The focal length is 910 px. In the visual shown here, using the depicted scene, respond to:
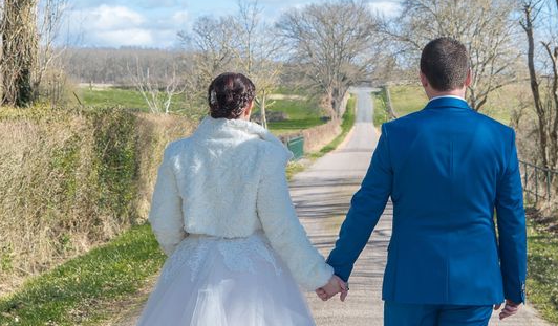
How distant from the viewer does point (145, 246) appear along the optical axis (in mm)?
14053

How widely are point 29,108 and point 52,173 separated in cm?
170

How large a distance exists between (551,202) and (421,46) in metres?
25.6

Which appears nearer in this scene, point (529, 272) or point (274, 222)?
point (274, 222)

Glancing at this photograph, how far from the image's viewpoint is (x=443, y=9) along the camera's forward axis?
150 ft

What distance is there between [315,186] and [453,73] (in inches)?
944

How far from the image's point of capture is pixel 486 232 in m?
4.33

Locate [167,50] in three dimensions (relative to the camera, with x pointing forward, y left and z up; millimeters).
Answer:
(63719, 7718, 7761)

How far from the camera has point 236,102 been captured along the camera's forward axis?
15.1ft

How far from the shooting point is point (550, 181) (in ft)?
65.3

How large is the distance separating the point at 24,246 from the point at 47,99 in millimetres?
5557

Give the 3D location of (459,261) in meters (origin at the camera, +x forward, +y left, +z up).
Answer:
(4.23, -0.85, -0.46)

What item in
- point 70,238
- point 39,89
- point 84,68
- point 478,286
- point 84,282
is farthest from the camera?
point 84,68

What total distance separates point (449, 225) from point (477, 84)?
1649 inches

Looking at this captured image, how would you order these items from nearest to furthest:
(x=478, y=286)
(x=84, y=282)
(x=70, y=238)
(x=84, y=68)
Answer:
(x=478, y=286) → (x=84, y=282) → (x=70, y=238) → (x=84, y=68)

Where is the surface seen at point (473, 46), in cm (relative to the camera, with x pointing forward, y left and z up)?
(4517, -971, 581)

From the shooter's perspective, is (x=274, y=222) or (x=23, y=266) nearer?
(x=274, y=222)

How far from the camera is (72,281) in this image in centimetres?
1102

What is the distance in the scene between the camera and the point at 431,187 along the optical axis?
4.26 meters

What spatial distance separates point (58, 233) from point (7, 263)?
7.37ft

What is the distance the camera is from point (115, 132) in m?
16.6

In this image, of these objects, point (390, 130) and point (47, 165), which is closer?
point (390, 130)

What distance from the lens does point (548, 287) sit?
34.9 feet
